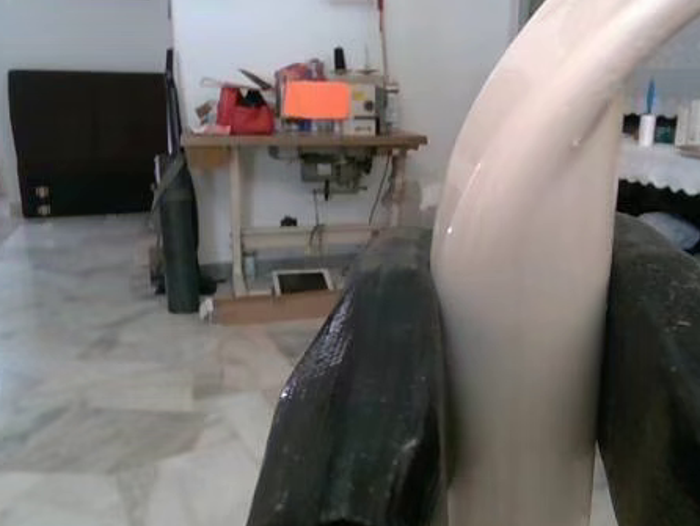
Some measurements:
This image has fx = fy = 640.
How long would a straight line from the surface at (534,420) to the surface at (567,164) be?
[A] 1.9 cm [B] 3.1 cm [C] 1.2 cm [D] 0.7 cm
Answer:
B
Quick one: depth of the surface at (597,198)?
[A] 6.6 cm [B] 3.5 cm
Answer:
A
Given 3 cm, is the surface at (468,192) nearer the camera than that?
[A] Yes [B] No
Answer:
B
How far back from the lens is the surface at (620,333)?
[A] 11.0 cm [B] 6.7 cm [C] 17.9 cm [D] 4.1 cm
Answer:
B
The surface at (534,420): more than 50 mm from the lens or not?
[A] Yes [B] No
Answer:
A
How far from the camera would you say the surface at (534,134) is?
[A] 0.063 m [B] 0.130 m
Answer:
A
